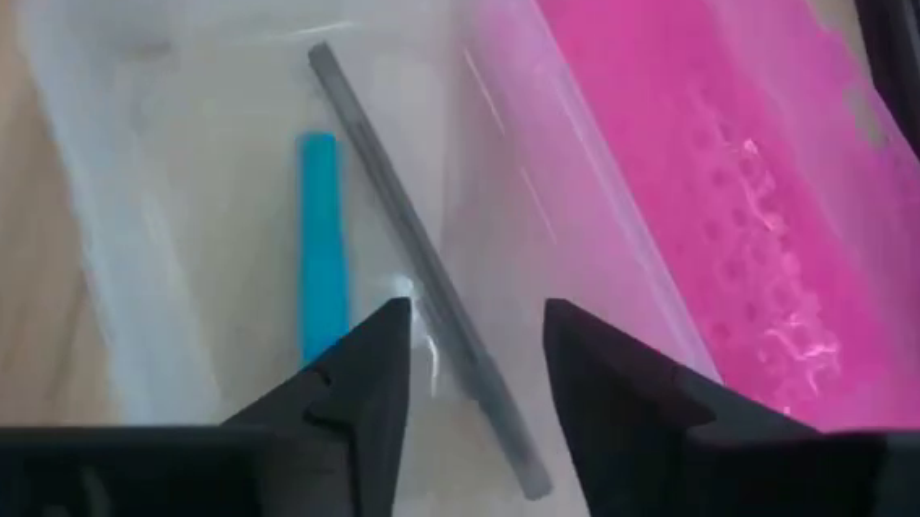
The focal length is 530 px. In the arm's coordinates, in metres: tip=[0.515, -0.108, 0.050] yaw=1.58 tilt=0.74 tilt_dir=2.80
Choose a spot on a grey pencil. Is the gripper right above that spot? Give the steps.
Grey pencil: pixel (419, 264)
Where the gripper would land: (407, 347)
Offset right in the picture: about 0.003 m
Offset up in the picture: about 0.025 m
Picture right, in the arm's axes = (cos(yaw), sin(yaw)) = (cos(1.58), sin(1.58)) = (-0.009, 1.000)
Picture up, in the arm's axes = (-sin(yaw), cos(yaw)) = (-1.000, -0.009)
Move = offset right * picture right + offset up * picture up = 0.003 * (-0.009, 1.000) + 0.025 * (-1.000, -0.009) = (-0.025, 0.003) m
New position = tip + move = (0.515, -0.108) + (-0.025, 0.003) = (0.490, -0.105) m
Distance to move = sqrt((-0.025)^2 + 0.003^2) = 0.025 m
Lined up (within 0.02 m)? 0.025 >= 0.02, so no
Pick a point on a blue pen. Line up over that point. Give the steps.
Blue pen: pixel (326, 242)
Where the gripper would land: (407, 347)
Offset right in the picture: about -0.028 m
Offset up in the picture: about 0.026 m
Picture right, in the arm's axes = (cos(yaw), sin(yaw)) = (cos(1.58), sin(1.58)) = (-0.009, 1.000)
Picture up, in the arm's axes = (-sin(yaw), cos(yaw)) = (-1.000, -0.009)
Move = offset right * picture right + offset up * picture up = -0.028 * (-0.009, 1.000) + 0.026 * (-1.000, -0.009) = (-0.026, -0.028) m
New position = tip + move = (0.515, -0.108) + (-0.026, -0.028) = (0.489, -0.136) m
Distance to move = sqrt((-0.026)^2 + (-0.028)^2) = 0.038 m
Lined up before moving (within 0.02 m)? 0.038 >= 0.02, so no
